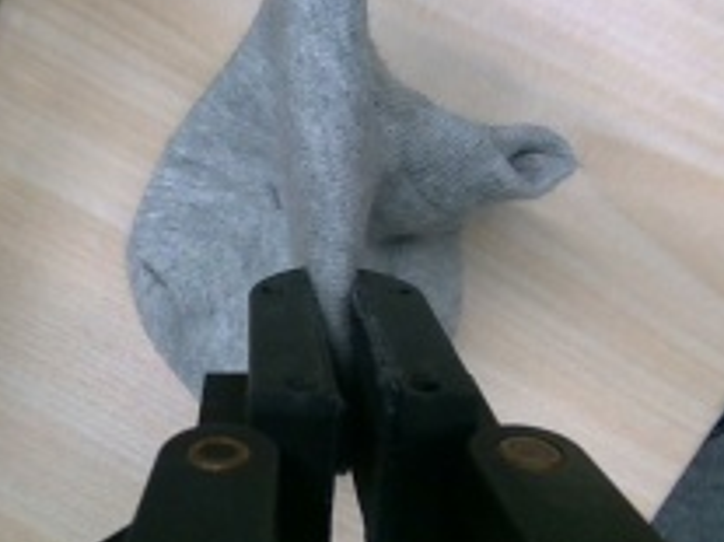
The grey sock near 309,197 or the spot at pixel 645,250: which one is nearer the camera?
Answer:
the grey sock near 309,197
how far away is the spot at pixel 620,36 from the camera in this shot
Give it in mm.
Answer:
172mm
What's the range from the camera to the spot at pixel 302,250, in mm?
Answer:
118mm
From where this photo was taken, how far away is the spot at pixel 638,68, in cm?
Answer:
17.3cm
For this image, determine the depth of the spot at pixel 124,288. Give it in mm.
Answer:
178mm
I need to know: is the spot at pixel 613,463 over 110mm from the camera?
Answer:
yes
